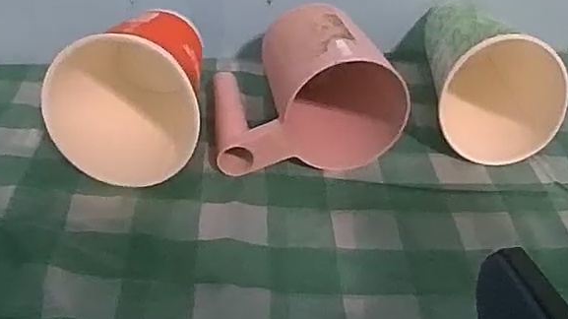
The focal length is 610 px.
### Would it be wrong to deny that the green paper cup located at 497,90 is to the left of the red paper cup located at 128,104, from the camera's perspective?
no

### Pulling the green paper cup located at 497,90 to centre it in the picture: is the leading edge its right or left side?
left

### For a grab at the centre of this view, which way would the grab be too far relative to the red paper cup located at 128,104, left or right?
right

